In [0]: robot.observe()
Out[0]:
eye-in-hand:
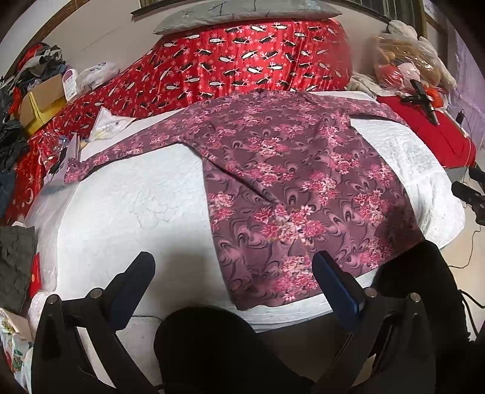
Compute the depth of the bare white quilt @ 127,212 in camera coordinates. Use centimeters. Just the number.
26.7
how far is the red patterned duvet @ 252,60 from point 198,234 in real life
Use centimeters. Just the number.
59.4
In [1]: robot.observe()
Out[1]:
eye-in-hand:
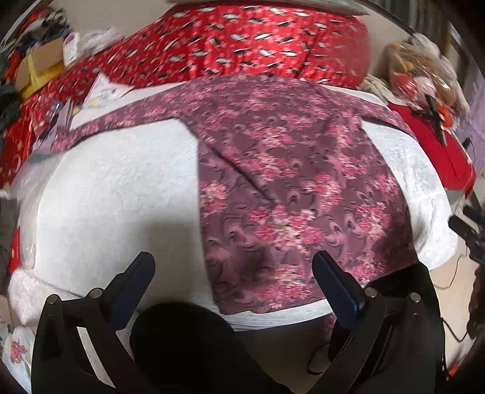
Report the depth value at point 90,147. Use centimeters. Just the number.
29.5
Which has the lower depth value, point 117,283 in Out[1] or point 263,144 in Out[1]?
point 117,283 in Out[1]
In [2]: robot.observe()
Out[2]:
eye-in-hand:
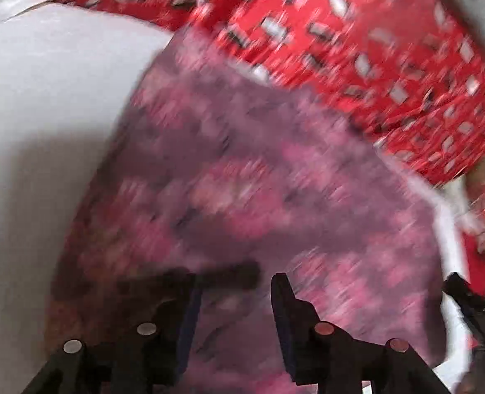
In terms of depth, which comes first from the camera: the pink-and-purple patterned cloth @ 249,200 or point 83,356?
point 83,356
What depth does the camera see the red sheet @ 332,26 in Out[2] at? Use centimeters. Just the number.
27.5
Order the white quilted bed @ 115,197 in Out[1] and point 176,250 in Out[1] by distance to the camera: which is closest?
point 176,250 in Out[1]
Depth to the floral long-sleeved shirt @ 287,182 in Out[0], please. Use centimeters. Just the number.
23.4
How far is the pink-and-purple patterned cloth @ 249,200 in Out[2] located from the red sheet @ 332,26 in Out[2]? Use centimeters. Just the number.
29.1
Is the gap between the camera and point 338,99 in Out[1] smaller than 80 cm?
yes
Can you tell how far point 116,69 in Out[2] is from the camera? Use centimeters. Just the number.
19.8
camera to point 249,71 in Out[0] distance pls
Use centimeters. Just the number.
53.3
